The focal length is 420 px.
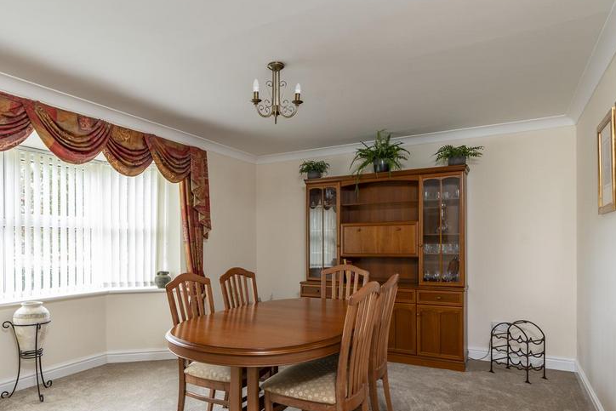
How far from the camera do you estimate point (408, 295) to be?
4.55 m

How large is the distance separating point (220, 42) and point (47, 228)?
2.65m

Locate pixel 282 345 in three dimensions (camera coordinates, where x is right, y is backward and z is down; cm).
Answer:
(-14, -211, 72)

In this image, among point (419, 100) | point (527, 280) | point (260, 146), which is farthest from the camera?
point (260, 146)

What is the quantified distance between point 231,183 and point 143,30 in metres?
3.18

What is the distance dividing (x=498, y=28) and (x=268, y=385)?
2456 mm

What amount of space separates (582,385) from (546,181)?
6.41ft

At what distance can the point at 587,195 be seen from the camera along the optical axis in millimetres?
3805

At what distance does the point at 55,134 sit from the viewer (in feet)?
10.8

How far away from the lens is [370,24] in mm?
2478

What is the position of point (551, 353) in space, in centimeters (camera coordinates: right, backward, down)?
(243, -441, 150)

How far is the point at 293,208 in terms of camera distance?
5789mm

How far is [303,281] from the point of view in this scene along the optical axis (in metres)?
5.57

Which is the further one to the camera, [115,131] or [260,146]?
[260,146]

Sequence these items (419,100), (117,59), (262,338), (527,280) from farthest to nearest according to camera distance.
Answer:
(527,280) > (419,100) > (117,59) > (262,338)

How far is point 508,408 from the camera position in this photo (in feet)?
10.8

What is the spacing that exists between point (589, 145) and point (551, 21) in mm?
1637

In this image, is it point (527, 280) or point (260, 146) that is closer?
point (527, 280)

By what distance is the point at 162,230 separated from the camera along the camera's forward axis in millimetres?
4708

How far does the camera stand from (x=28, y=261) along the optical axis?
3697 mm

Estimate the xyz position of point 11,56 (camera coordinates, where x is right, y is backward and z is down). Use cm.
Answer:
(-199, -270, -100)

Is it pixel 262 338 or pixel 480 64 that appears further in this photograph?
pixel 480 64

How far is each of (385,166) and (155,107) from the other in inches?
98.6
